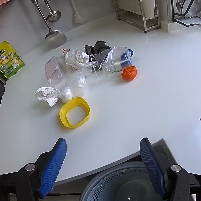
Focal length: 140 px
Give the depth of the orange peel at (x=129, y=73) relative to the camera. Tell me briefly.
30.9 cm, roughly.
is the orange peel at (x=129, y=73) thinner than 9 cm across
Write 1 for yes and 0 for no.
1
